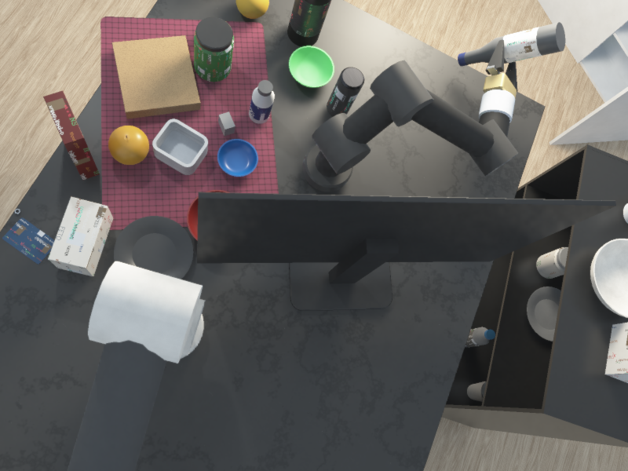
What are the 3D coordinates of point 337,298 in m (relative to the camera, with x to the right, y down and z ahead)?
(0.048, 0.131, 1.159)

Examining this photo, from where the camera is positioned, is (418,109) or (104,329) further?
(418,109)

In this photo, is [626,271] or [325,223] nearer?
[325,223]

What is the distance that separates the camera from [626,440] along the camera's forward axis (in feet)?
4.155

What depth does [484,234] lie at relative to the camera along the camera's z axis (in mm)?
935

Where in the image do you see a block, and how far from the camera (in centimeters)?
(226, 123), 118.6 centimeters

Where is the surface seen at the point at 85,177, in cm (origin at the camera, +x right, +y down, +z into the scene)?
(-45.8, -11.7, 111.9)

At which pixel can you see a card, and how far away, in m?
[29, 240], 1.074 m

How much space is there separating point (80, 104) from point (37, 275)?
1.233m

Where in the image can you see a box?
(71, 134)

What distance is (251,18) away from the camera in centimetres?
128.8

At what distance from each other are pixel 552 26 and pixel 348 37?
45.5 centimetres

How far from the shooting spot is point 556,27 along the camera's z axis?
1.163 meters

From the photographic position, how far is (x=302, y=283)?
3.780 ft

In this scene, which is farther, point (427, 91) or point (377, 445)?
point (377, 445)

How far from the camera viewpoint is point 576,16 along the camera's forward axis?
2.543 metres

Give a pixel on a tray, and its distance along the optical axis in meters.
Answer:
(180, 147), 1.183 meters

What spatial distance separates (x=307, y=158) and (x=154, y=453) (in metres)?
0.655

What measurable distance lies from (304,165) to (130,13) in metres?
1.460

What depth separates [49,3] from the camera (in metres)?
2.178

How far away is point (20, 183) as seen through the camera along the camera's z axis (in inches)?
77.70
